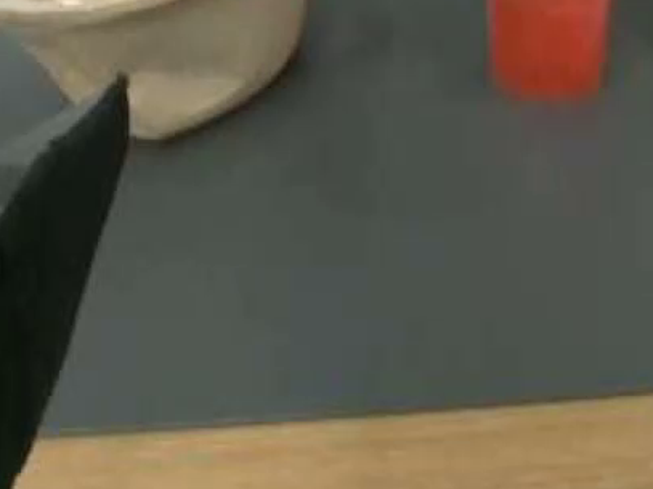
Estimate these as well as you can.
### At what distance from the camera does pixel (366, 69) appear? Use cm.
40.6 cm

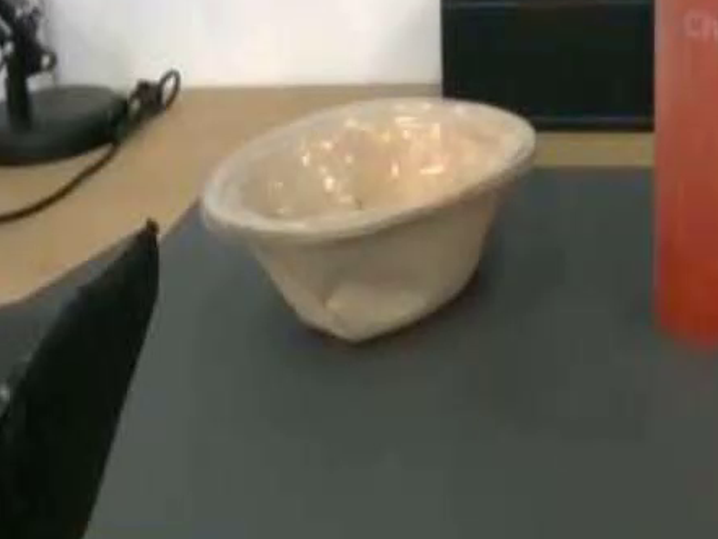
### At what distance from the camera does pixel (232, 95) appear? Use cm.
89.5 cm

